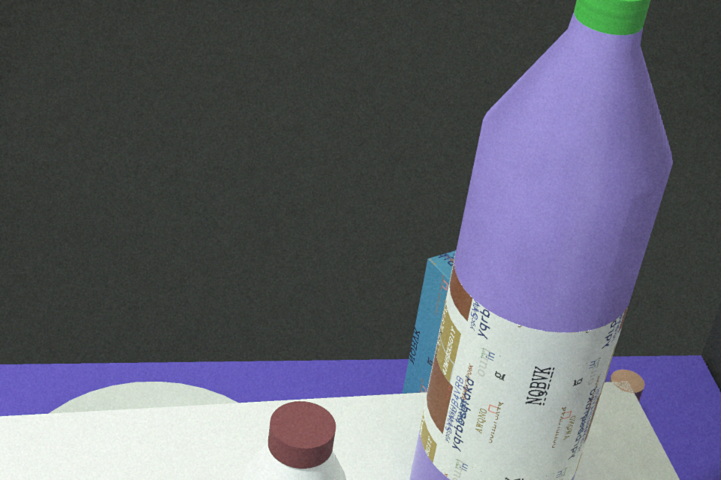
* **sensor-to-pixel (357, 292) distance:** 2.19 metres.
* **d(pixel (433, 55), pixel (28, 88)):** 0.88 metres.
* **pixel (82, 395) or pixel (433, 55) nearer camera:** Pixel (82, 395).
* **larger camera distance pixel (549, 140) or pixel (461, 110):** Pixel (461, 110).
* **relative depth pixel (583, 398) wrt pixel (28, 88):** -1.94 metres.
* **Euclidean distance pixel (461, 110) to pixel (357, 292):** 0.67 metres.
